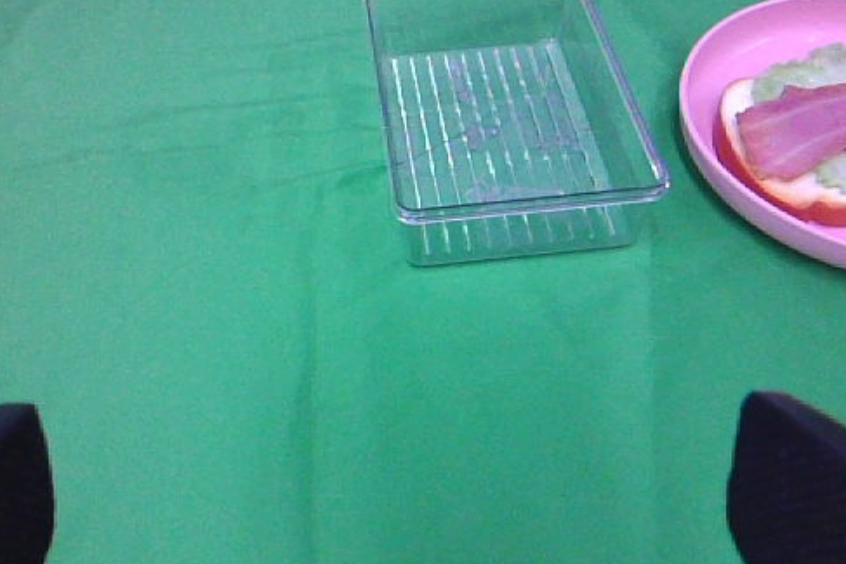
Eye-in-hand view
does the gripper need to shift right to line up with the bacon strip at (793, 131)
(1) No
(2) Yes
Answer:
(2) Yes
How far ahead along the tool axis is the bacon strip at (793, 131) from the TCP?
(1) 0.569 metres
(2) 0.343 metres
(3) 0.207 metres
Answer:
(2) 0.343 metres
